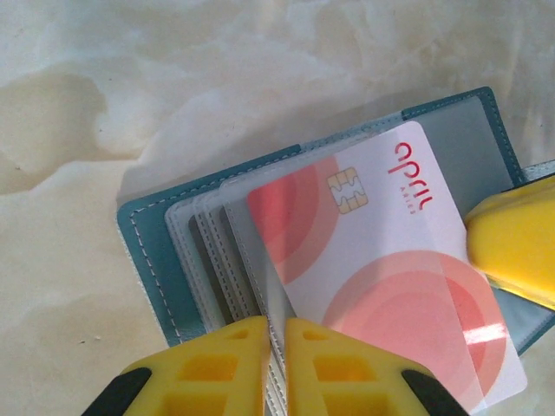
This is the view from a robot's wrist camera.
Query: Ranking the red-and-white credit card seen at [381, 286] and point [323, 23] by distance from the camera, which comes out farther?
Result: Point [323, 23].
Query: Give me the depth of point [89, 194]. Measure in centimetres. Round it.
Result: 9 cm.
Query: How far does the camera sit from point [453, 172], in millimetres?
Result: 133 mm.
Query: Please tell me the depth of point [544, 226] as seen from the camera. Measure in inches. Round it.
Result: 3 in.
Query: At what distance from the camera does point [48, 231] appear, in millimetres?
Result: 84 mm.
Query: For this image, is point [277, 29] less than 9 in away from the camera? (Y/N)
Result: Y.
